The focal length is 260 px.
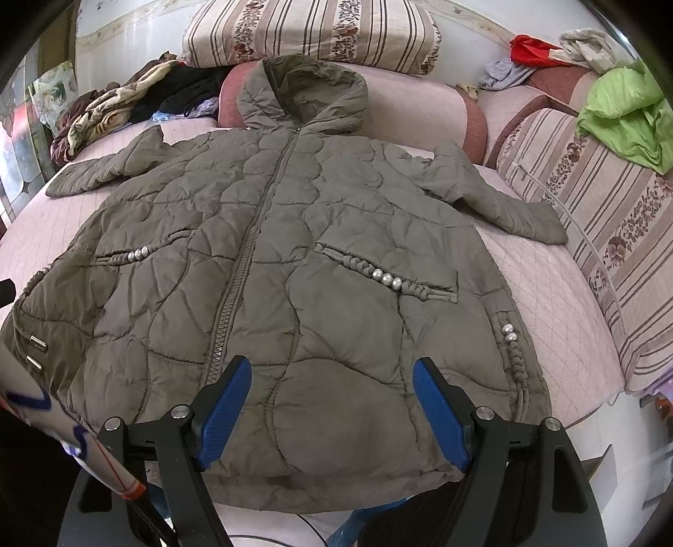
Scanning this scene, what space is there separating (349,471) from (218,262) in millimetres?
193

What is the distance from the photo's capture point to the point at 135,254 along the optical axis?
20.8 cm

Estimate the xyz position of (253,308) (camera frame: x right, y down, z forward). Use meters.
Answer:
(-0.060, 0.015, 0.187)

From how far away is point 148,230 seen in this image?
0.745 ft

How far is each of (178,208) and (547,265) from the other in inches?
23.90

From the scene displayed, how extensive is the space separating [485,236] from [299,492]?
43.0 cm

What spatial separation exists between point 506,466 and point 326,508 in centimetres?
14.5

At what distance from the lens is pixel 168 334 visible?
0.511 ft

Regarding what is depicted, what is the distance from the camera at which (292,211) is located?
28.3cm

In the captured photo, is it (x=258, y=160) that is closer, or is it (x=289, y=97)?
(x=258, y=160)

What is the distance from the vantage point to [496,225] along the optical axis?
0.40m

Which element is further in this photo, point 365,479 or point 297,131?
point 297,131

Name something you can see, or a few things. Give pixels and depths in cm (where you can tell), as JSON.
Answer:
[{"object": "olive quilted hooded jacket", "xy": [319, 261], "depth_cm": 23.1}, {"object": "green garment", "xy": [626, 113]}]

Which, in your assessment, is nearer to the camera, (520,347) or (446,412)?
(446,412)

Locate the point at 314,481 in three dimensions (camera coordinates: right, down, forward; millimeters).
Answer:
(-12, 125, 133)

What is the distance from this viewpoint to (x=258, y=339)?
6.67 inches

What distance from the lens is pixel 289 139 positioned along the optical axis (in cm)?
46.1

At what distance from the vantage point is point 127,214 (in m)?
0.24
